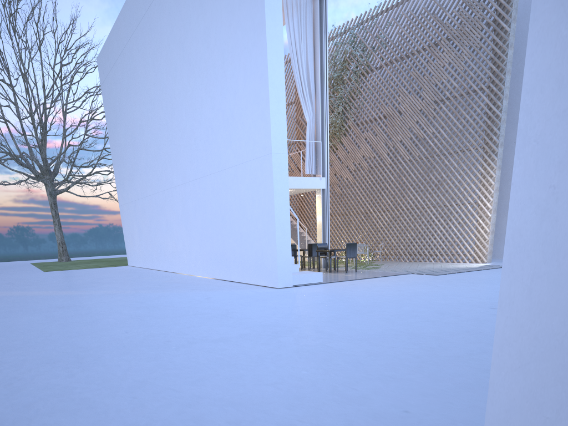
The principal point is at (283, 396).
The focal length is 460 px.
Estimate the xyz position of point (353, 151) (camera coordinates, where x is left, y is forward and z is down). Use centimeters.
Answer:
(-134, 881, -473)

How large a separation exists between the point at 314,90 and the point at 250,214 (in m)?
2.96

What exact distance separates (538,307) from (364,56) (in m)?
9.59

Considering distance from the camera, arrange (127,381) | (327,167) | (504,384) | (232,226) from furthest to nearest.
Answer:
1. (327,167)
2. (232,226)
3. (127,381)
4. (504,384)

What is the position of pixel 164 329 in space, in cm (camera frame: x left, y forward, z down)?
(84, 321, -47)

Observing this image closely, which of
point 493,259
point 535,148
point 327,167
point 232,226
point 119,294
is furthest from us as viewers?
point 493,259

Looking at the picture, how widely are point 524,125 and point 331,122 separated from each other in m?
9.90

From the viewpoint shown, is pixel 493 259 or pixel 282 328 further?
pixel 493 259

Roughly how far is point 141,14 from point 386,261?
558cm

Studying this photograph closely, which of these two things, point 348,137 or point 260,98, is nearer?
point 260,98

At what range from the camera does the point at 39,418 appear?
167 centimetres

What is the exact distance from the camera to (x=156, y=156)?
7.92 metres

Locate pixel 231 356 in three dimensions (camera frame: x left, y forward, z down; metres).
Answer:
(0.28, 2.40, -0.21)

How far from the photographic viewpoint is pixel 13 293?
6094 mm

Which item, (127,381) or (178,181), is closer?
(127,381)

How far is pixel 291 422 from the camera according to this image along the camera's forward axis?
152 cm

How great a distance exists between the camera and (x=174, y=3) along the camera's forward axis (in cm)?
603

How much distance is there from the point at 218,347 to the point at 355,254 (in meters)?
4.62

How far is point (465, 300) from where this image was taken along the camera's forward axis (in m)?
3.80

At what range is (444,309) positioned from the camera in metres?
3.44

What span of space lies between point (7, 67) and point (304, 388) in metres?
16.7

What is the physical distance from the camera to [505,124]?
670cm

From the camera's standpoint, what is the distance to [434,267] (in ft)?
22.8
